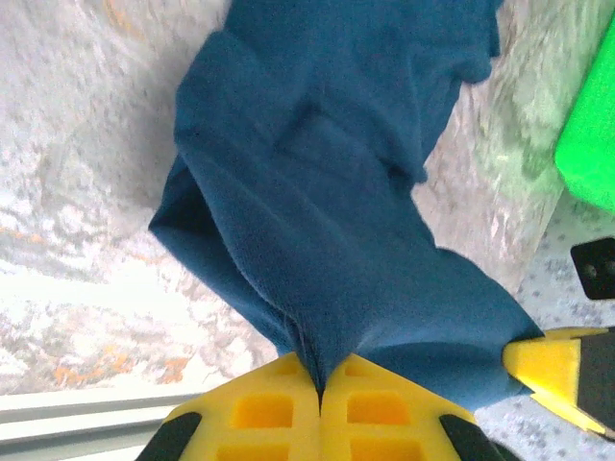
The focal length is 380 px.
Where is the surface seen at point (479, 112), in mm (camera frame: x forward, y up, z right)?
(364, 115, 162)

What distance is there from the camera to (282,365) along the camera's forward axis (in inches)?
3.20

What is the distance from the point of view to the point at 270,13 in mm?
180

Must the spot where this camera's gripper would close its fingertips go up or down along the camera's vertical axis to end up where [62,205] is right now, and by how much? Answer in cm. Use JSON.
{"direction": "up", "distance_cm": 4.6}

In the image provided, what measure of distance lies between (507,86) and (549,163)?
8.89 inches

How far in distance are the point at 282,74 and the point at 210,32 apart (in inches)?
1.51

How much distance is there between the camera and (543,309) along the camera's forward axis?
2.250 ft

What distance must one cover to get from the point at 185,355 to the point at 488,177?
14.42 inches

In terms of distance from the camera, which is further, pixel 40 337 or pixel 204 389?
pixel 204 389

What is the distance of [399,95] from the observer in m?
0.239

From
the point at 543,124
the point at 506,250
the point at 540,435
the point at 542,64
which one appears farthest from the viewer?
the point at 540,435

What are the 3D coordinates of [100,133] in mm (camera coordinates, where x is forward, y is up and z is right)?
(156, 41, -88)

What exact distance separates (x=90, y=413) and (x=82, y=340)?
45 millimetres

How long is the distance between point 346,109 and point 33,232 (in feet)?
0.549

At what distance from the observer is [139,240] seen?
0.182 metres

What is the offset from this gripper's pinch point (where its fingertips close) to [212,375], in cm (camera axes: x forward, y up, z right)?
(14.9, -5.8, -6.5)

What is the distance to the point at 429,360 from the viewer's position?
17.9cm

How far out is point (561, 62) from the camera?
46.2cm

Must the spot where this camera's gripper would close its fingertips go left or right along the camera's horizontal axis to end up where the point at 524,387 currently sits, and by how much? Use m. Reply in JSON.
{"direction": "right", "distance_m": 0.123}

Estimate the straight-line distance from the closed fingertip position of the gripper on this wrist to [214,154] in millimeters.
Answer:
104

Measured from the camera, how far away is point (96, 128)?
154 mm

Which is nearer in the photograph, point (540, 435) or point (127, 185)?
point (127, 185)

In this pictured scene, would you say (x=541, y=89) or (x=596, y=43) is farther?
(x=596, y=43)

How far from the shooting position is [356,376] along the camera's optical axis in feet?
0.252

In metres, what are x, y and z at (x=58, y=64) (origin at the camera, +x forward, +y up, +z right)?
(0.139, 0.062, -0.095)

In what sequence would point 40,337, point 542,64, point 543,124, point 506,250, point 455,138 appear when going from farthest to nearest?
point 506,250 → point 543,124 → point 542,64 → point 455,138 → point 40,337

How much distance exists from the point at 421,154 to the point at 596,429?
19.3 cm
